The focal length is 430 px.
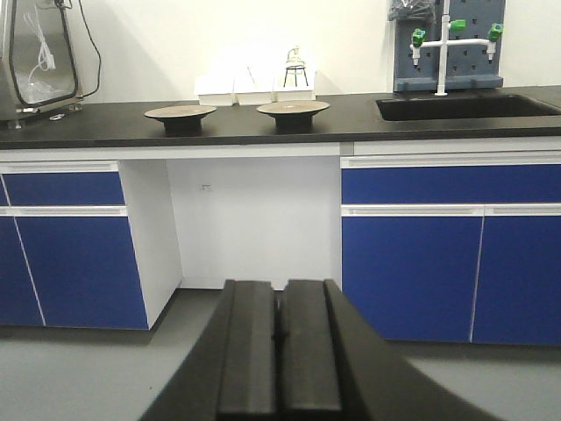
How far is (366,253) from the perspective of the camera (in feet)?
4.27

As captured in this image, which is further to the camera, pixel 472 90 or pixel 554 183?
pixel 472 90

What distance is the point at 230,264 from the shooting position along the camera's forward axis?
1.79 m

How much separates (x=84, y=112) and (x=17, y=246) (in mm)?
596

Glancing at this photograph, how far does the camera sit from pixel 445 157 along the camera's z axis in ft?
3.83

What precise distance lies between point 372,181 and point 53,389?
47.02 inches

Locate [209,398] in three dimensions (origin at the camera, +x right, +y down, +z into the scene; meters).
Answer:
(-0.011, 0.033, 0.071)

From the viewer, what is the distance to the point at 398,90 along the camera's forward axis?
172.0 centimetres

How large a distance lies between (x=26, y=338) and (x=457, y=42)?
1.93 metres

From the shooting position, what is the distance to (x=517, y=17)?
1.68 metres

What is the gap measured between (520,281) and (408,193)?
0.43 m

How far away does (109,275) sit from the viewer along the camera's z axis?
4.813ft

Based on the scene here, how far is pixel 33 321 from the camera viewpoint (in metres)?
1.58

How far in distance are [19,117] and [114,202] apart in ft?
1.62

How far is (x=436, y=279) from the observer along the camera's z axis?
4.276 feet

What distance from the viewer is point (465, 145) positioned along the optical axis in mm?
1142

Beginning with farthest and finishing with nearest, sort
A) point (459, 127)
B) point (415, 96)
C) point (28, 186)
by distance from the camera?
point (415, 96), point (28, 186), point (459, 127)

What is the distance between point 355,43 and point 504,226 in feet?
3.15

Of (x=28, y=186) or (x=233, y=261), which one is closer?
(x=28, y=186)

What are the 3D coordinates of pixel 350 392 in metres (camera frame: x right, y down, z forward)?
(0.012, 0.033, 0.074)

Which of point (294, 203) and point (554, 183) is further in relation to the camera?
point (294, 203)

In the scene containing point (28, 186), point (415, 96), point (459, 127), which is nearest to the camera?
point (459, 127)

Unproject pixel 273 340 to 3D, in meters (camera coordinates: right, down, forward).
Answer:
(-0.001, 0.029, 0.089)
